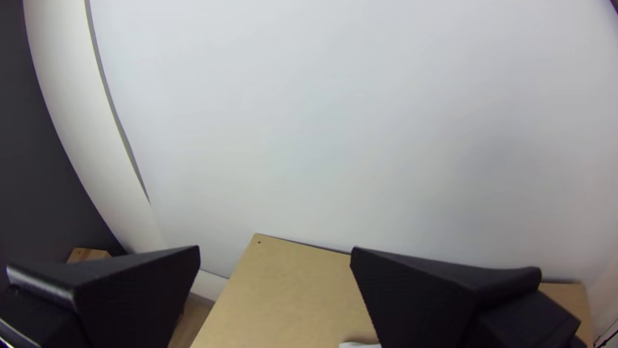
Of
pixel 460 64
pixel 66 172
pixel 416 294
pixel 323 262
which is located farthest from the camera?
pixel 66 172

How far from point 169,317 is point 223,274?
3.105ft

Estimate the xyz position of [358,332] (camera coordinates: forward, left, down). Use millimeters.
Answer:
(447, -112, 321)

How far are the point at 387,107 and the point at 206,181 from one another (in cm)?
45.2

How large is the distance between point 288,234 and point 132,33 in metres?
0.615

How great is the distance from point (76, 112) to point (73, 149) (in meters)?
0.265

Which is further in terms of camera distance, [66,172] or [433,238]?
[66,172]

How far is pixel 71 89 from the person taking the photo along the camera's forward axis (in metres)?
0.533

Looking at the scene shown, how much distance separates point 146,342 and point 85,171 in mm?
1167

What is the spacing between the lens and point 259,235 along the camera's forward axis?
65.7 centimetres

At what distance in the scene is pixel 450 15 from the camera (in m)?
0.277

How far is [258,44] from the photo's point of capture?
0.377 m

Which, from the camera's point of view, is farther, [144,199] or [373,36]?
[144,199]

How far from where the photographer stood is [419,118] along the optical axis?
388 millimetres

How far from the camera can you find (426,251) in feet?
1.823

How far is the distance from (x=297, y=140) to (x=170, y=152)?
339 millimetres

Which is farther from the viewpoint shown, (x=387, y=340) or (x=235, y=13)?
(x=235, y=13)

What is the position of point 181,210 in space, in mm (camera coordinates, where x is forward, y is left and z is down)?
(717, 391, 112)

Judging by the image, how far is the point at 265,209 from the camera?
604mm

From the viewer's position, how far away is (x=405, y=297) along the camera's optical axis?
0.221 feet

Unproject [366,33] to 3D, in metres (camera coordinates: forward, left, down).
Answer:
(0.332, -0.090, -0.206)

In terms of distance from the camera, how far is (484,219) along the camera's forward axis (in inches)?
18.11

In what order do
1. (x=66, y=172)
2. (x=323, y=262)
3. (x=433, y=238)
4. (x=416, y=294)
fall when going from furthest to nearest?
(x=66, y=172), (x=323, y=262), (x=433, y=238), (x=416, y=294)
